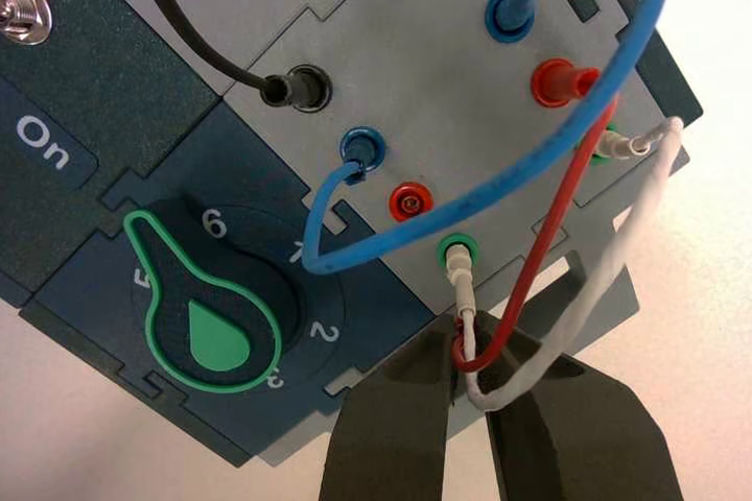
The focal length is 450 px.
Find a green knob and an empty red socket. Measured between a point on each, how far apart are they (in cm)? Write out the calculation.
Green knob: at (200, 314), depth ≈ 13.3 cm
Empty red socket: at (410, 201), depth ≈ 14.4 cm
Difference across the image ≈ 7.2 cm
Depth difference = 14.4 - 13.3 = 1.1 cm
Total distance = √(difference across the image² + depth difference²) = √(7.2² + 1.1²) = 7.3 cm
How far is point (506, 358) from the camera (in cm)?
10.0
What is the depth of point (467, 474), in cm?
30.7
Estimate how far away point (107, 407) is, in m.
0.28
